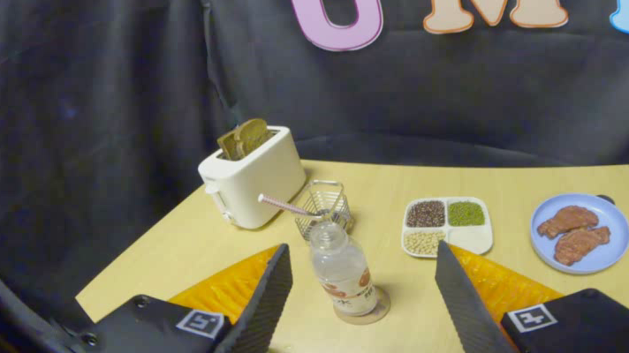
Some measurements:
1. Distance of the blue plate at (581, 234) relative to the bottle at (342, 273)?
~15.3 inches
2. how far is the striped straw at (285, 205) from the white toaster at (251, 176) in real life
~5.1 inches
3. What's the distance from my viewpoint to the striped straw at (285, 205)?
~17.4 inches
4. Under 17 inches from the camera, the spot at (193, 232)? Yes or no?
no
5. Does the blue plate at (581, 234) sit beyond the 6 inches mark from the camera? Yes or no?
yes
6. I want the depth gap: how far behind the bottle at (342, 273) is the spot at (157, 171)?
~26.2 inches
